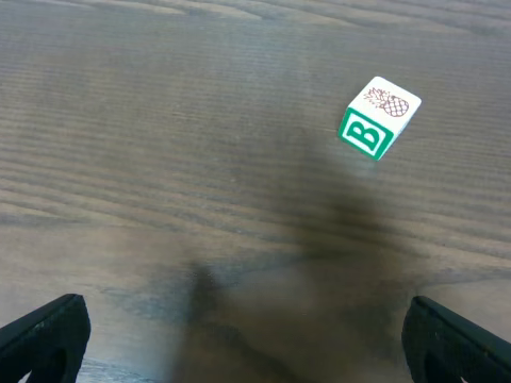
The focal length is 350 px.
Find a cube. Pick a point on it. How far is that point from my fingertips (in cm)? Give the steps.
Where the fingertips would meet: pixel (239, 314), depth: about 9.5 cm
Cube: pixel (381, 110), depth: about 18.8 cm
Forward = object depth - fingertip depth = 18.8 - 9.5 = 9.3 cm
Right of the fingertips: about 7.7 cm
Down from the fingertips: about -7.9 cm
Total distance = sqrt(forward^2 + right^2 + down^2) = sqrt(9.3^2 + 7.7^2 + (-7.9)^2) = 14.4 cm
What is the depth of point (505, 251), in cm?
18.3
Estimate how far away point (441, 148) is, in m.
0.213
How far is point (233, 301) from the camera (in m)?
0.174
